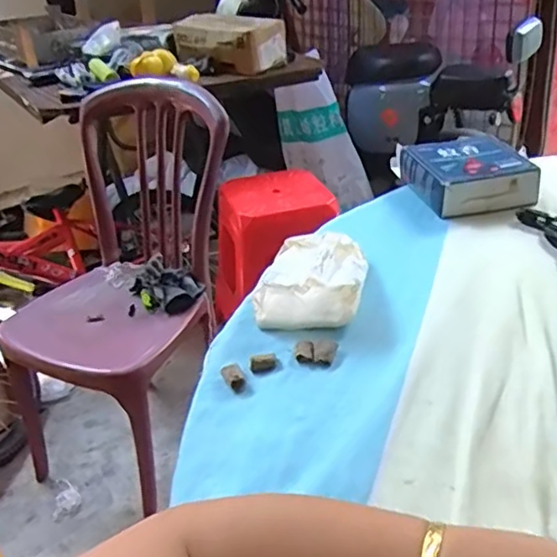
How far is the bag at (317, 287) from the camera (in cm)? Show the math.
Endpoints: (255, 285), (364, 285)
True size ≈ 11.4 cm
Size in the image = 364 - 255 = 109 px
Focal length ≈ 600 px
Distance from the camera = focal length * true size / size in the image = 600 * 11.4 / 109 = 62.8 cm
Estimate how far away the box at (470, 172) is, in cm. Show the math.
Endpoints: (406, 184), (537, 165)
True size ≈ 18.2 cm
Size in the image = sqrt((537 - 406)^2 + (184 - 165)^2) = 132 px
Distance from the camera = focal length * true size / size in the image = 600 * 18.2 / 132 = 82.7 cm
